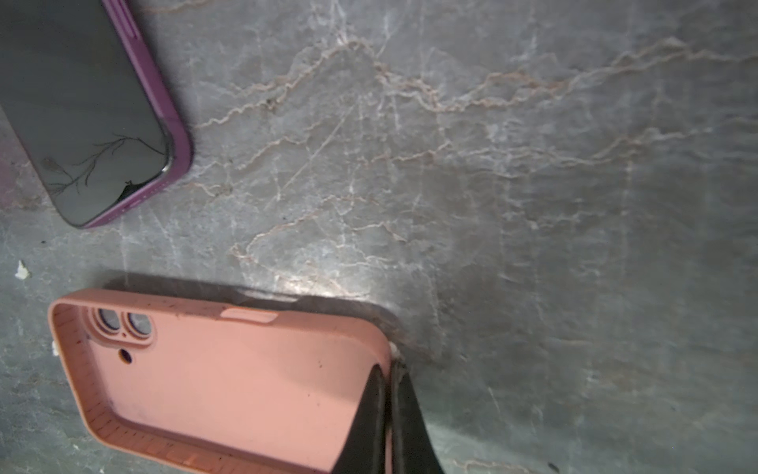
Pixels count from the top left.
Q1. If you faced the camera, which of your ears, left or right, would be farther from the purple-edged phone located at <85, 101>?
A1. left

Q2. Which half of the picture would contain the purple-edged phone located at <85, 101>, right or left, after a flip that keeps the top and bottom edges where they are?
A2. right

